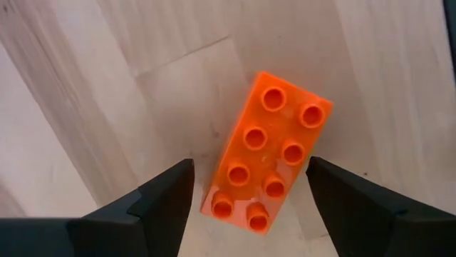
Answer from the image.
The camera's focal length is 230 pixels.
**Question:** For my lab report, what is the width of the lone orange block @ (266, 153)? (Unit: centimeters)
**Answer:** 3.3cm

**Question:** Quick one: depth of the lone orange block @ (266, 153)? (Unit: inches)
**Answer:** 3.7in

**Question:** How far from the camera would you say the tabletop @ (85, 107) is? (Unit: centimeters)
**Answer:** 10.6cm

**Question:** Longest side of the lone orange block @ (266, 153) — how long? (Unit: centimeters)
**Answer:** 6.3cm

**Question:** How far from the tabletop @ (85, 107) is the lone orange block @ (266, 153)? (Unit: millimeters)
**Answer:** 85mm

